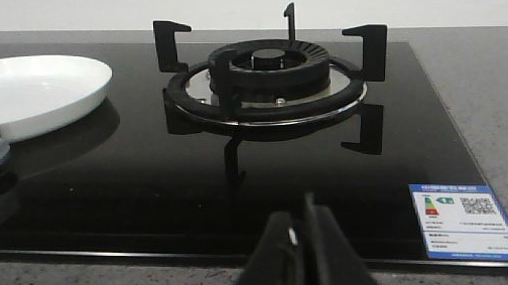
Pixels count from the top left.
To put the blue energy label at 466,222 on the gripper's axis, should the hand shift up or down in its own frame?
down
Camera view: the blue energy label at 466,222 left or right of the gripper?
right
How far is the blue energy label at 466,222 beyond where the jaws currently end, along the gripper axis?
12.6 centimeters
